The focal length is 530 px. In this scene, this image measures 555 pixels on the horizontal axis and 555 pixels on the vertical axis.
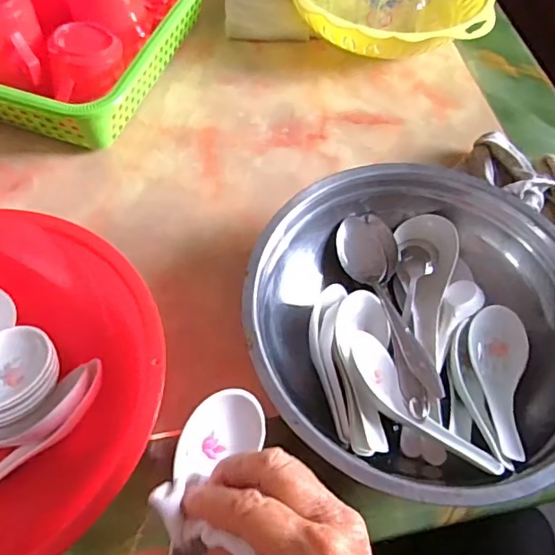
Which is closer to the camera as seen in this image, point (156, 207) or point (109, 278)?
point (109, 278)

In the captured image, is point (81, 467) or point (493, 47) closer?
point (81, 467)

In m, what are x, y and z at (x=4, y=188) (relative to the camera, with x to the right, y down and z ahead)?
(-0.255, -0.083, 0.494)

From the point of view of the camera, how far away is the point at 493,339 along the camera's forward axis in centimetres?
41.9

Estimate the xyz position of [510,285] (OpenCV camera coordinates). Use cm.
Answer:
(18.9, 0.6, 42.7)

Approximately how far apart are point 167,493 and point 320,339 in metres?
0.178

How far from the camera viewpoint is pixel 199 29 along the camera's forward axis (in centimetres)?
60.8

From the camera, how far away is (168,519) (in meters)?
0.250

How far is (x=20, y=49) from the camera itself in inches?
18.12

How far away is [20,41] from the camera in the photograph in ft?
1.505

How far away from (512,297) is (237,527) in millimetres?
299

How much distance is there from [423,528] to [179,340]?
228 millimetres

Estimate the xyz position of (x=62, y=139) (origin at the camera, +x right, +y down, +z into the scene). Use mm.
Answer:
(-207, -133, 509)

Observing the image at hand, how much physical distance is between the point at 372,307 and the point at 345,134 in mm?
221

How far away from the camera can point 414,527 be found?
374mm

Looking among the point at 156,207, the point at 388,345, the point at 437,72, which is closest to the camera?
the point at 388,345

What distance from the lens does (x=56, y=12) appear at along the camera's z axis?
0.493m

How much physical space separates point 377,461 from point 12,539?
0.802 feet

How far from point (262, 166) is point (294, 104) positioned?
94mm

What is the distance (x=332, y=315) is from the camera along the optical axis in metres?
0.403

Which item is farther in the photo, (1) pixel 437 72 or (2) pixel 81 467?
(1) pixel 437 72

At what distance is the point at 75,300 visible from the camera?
38.6cm

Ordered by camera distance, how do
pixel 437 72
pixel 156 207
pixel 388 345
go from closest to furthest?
1. pixel 388 345
2. pixel 156 207
3. pixel 437 72
